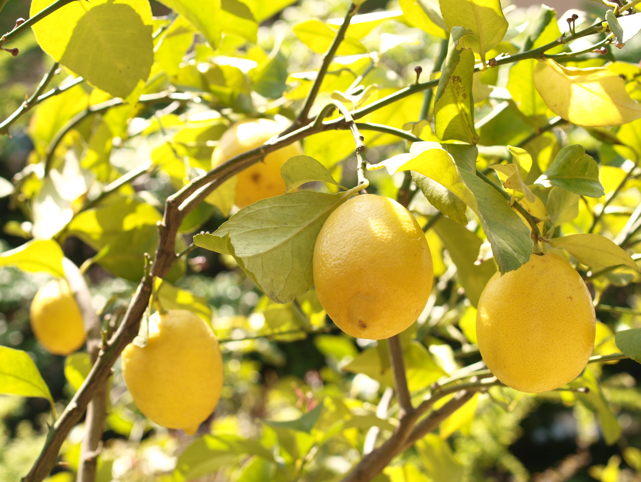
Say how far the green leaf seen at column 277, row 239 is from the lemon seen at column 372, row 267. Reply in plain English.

From the green leaf seen at column 277, row 239 to the lemon seen at column 372, row 267 it is 4.9 cm.

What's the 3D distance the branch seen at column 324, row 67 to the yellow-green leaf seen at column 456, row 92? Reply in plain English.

The distance separating the branch seen at column 324, row 67 and the yellow-green leaf seen at column 456, row 92 is roughly 11.6 cm.

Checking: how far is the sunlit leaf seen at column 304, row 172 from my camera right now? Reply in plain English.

The camera is separated from the sunlit leaf seen at column 304, row 172 by 36.6 cm.

